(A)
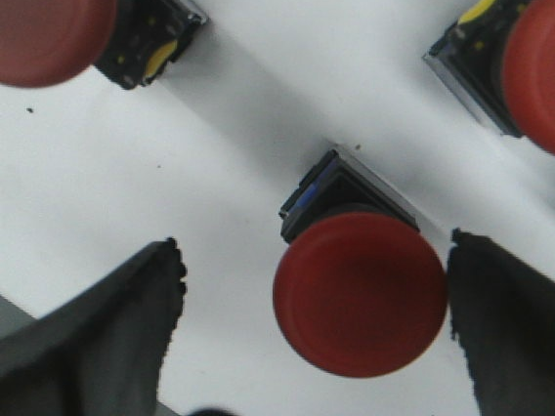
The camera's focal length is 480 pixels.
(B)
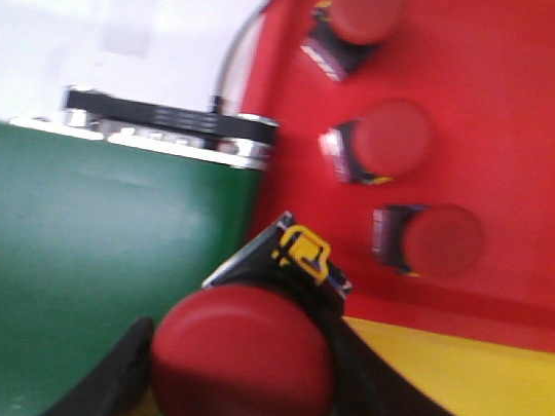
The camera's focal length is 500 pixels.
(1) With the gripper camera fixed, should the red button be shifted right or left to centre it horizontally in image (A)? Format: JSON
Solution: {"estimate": "left"}
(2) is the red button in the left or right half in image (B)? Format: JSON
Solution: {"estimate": "right"}
